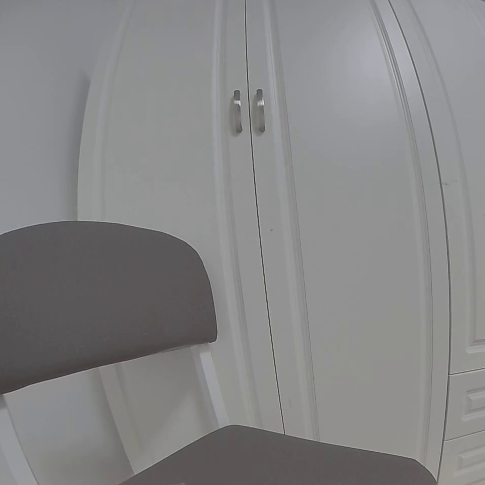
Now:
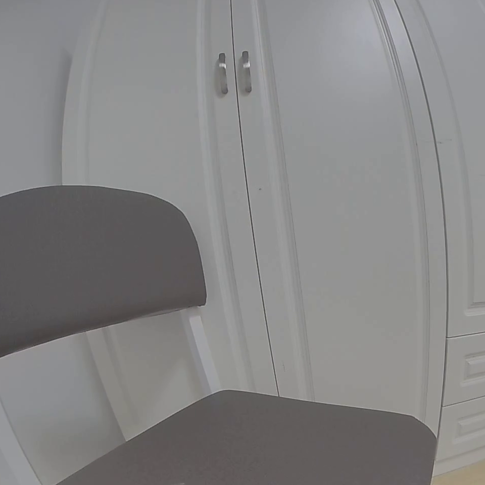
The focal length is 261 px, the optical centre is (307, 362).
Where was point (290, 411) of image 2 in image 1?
[297, 452]
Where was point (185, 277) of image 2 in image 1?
[198, 315]
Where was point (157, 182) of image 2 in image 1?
[172, 218]
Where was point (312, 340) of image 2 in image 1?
[319, 377]
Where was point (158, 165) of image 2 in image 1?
[173, 201]
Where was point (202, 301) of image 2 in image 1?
[213, 338]
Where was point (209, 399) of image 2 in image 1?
[216, 434]
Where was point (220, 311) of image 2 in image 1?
[230, 347]
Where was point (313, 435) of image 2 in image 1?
[319, 478]
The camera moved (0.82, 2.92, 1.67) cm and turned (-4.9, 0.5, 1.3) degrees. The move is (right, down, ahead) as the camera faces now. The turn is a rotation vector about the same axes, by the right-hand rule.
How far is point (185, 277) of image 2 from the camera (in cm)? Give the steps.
In image 1: (198, 315)
Lens distortion: too large to triangulate
Estimated depth: about 39.7 cm
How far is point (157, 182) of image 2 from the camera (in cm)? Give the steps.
In image 1: (172, 218)
Lens distortion: too large to triangulate
Estimated depth: about 39.2 cm
